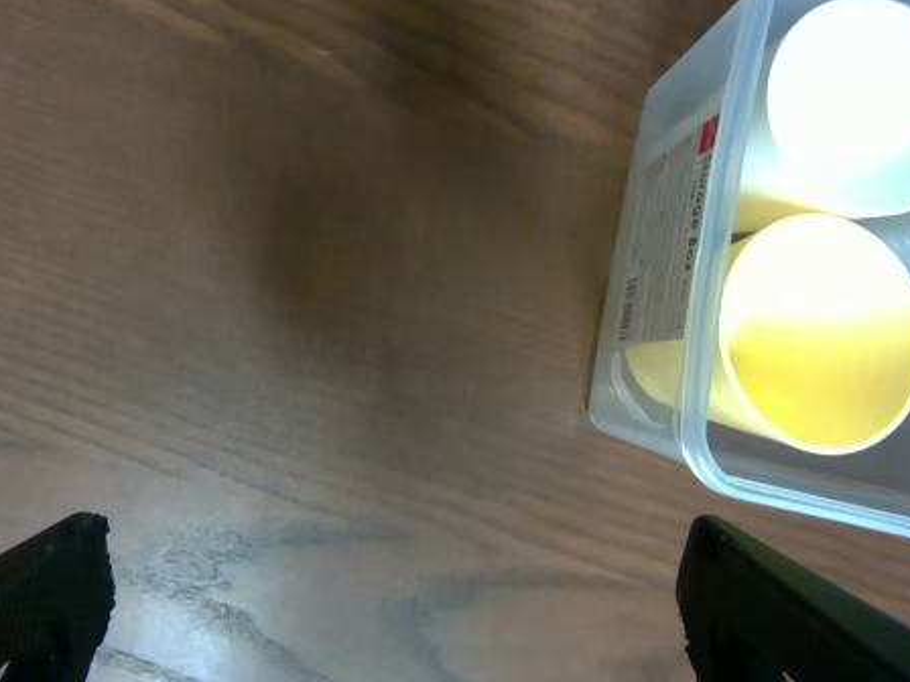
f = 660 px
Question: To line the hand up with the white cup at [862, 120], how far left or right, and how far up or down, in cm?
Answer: Right: 16.2 cm / up: 3.4 cm

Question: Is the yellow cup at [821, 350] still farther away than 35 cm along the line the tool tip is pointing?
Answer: Nope

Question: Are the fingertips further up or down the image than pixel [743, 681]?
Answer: Up

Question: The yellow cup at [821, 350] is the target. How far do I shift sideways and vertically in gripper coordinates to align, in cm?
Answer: Right: 15.9 cm / down: 4.4 cm

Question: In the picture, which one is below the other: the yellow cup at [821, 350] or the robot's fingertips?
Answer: The robot's fingertips

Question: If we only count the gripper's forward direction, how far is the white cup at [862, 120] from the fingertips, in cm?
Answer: 15.8 cm

